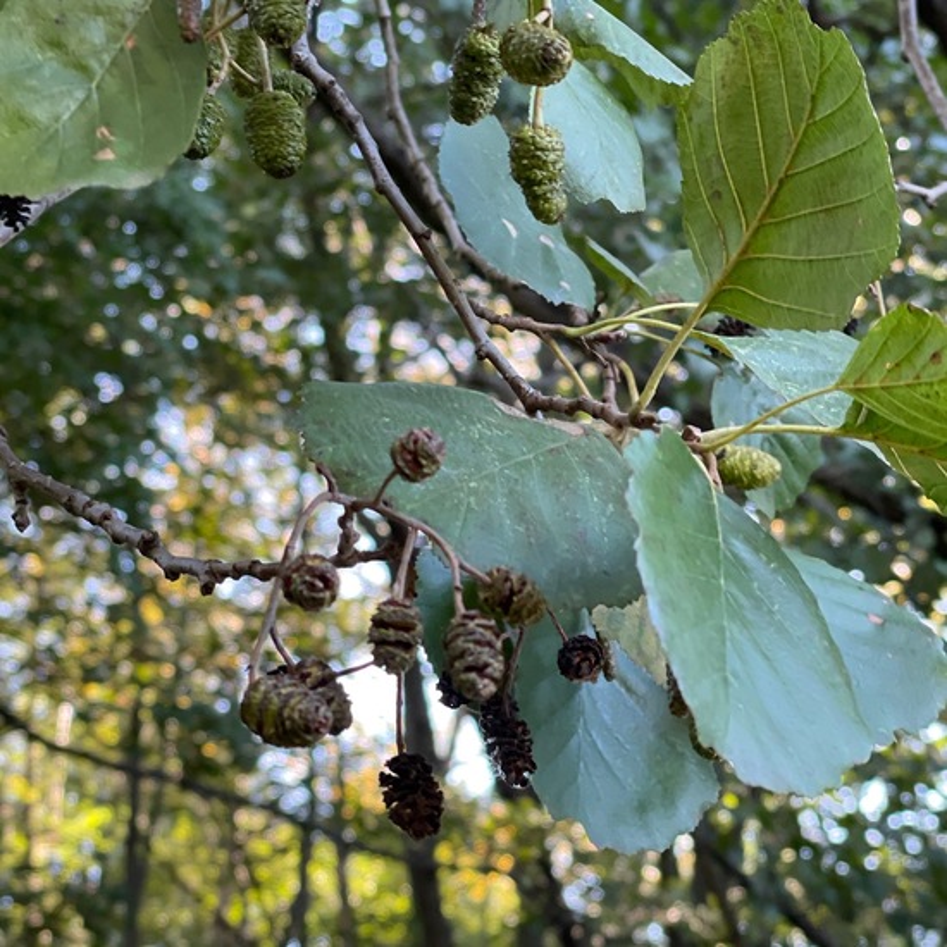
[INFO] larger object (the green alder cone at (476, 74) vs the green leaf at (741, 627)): the green leaf
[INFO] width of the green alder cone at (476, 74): 1.0 centimetres
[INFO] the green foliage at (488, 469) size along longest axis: 6.6 centimetres
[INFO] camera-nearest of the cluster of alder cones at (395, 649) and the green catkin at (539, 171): the cluster of alder cones
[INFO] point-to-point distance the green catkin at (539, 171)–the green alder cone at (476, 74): 2.5 centimetres
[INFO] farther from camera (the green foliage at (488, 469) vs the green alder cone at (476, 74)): the green alder cone
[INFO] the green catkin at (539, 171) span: 2.0 centimetres
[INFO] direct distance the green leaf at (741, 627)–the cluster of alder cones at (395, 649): 5.7 centimetres
